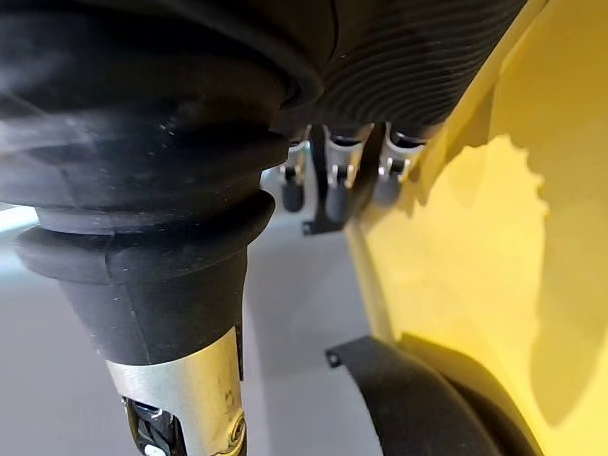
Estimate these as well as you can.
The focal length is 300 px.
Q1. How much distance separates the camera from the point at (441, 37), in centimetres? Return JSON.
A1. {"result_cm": 7.7}

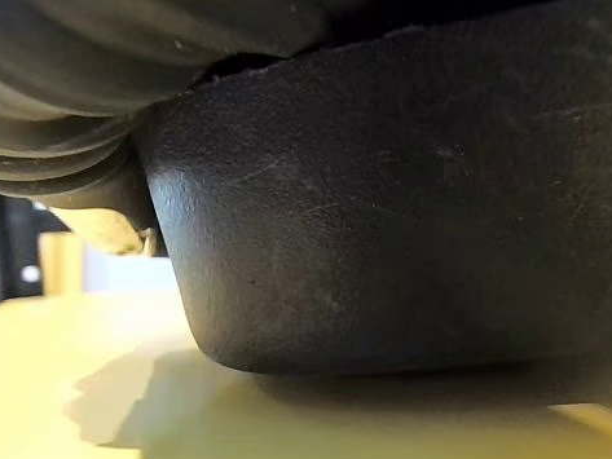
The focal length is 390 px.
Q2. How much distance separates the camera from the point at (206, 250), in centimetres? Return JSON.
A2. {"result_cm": 7.9}

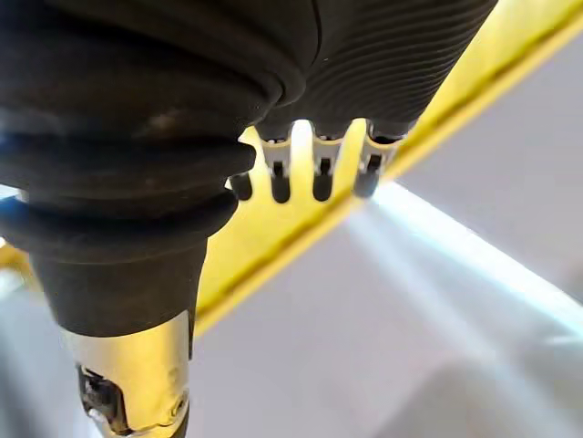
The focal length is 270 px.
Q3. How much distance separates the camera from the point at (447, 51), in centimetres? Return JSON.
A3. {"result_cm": 7.8}

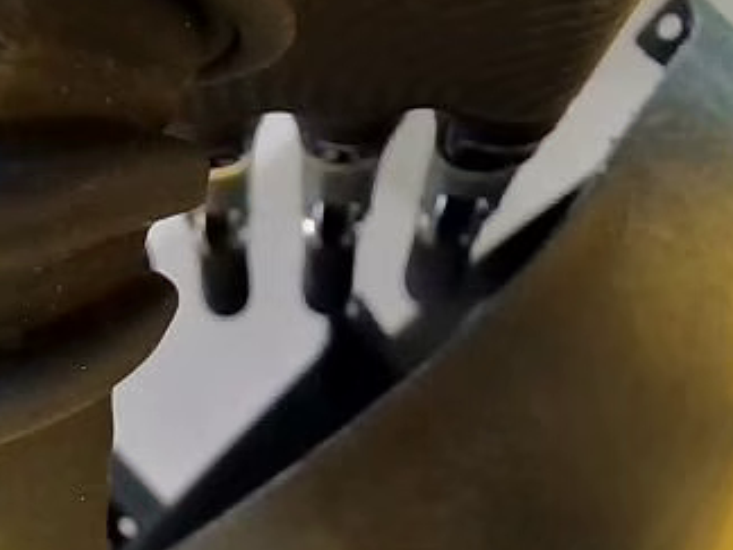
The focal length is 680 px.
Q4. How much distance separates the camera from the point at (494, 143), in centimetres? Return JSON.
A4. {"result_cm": 13.6}

